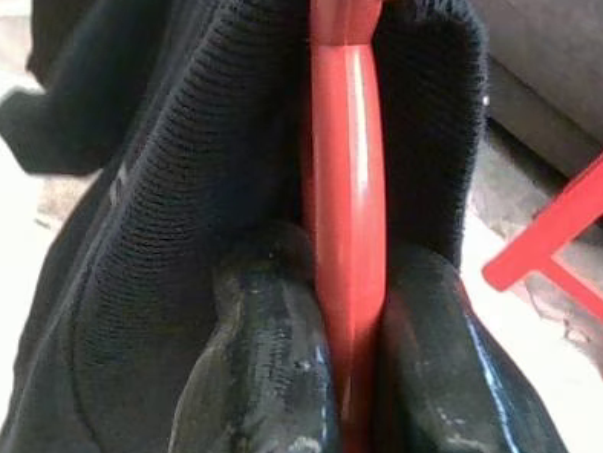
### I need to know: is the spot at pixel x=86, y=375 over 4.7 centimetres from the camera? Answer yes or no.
yes

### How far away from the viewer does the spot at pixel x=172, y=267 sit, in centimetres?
10.2 centimetres

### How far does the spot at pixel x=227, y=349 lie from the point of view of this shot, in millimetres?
66 millimetres

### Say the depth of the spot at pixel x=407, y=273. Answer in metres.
0.077 metres

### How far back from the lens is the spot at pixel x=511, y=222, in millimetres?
1354 millimetres

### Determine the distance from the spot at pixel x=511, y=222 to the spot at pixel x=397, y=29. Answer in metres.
1.352 metres

